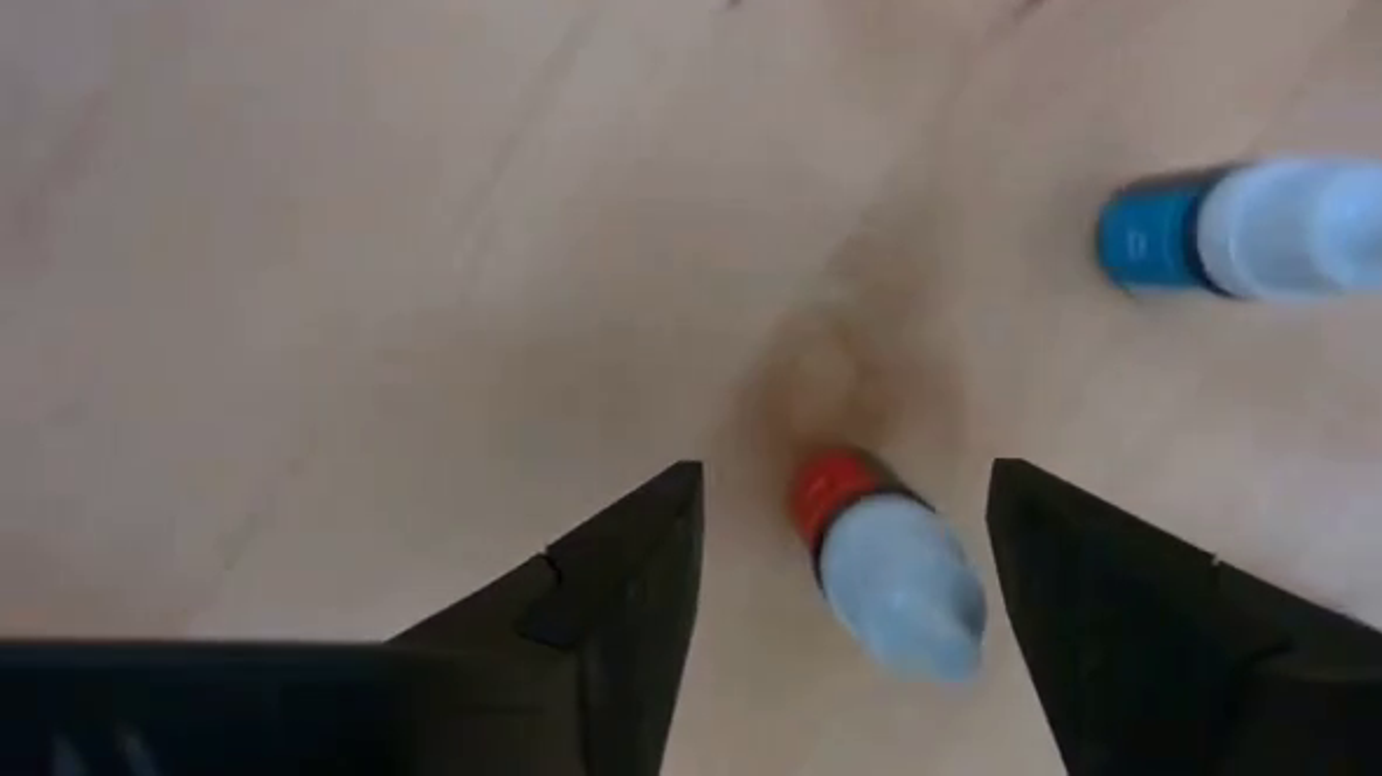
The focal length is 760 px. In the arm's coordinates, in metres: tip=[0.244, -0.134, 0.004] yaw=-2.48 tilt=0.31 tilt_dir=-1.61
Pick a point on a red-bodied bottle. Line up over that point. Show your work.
Red-bodied bottle: at (882, 564)
Going straight down, the gripper lands at: (825, 494)
Error right in the image ≈ 0.001 m
Error up in the image ≈ -0.003 m
Image right, in the arm's axes = (cos(yaw), sin(yaw)) = (cos(-2.48), sin(-2.48)) = (-0.789, -0.614)
Image up, in the arm's axes = (-sin(yaw), cos(yaw)) = (0.614, -0.789)
Move = error right × image right + error up × image up = 0.001 × (-0.789, -0.614) + (-0.003) × (0.614, -0.789) = (-0.003, 0.002) m
Target = tip + move = (0.244, -0.134) + (-0.003, 0.002) = (0.241, -0.132) m
Distance to move = √((-0.003)² + 0.002²) = 0.004 m
Already lined up (within 0.02 m)? 0.004 < 0.02, so yes
